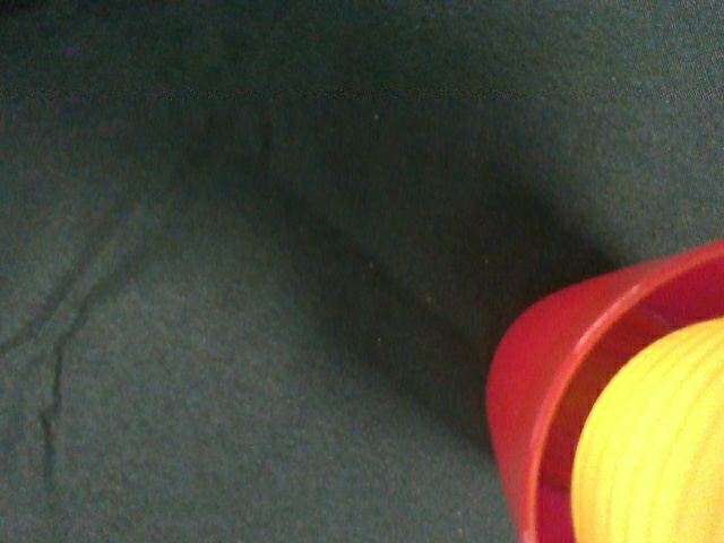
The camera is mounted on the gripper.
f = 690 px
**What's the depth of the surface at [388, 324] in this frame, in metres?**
0.180 metres.

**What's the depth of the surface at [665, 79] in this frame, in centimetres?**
17.8 centimetres.

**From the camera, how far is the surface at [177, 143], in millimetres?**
182 millimetres.

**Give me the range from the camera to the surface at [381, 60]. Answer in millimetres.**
181 millimetres.

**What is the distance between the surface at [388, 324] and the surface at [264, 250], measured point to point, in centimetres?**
3.8 centimetres.

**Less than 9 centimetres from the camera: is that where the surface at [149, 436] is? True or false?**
False.

